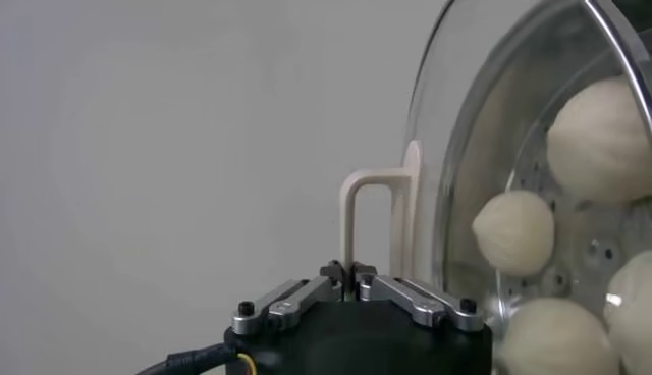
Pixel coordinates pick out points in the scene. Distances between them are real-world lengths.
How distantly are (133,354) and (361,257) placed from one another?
0.448 meters

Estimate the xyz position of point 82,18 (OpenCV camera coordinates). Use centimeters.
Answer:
(-38.6, -26.8, 51.7)

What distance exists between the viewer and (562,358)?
0.688 feet

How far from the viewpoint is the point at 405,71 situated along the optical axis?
504mm

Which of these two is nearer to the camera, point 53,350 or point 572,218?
point 572,218

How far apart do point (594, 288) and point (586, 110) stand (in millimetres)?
127

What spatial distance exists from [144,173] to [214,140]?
0.133 metres

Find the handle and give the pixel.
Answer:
(347,221)

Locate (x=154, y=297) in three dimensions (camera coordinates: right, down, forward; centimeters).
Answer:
(-30.6, 18.5, 58.0)

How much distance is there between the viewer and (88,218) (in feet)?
1.852

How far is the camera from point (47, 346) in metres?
0.596

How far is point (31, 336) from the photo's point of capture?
0.592 metres

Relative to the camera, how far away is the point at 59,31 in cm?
51.7

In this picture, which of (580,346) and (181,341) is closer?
(580,346)

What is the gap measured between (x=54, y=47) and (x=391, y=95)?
53.3 centimetres

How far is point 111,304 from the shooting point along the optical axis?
0.583 metres

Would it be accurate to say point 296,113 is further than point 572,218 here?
Yes

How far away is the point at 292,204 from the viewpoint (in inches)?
21.47
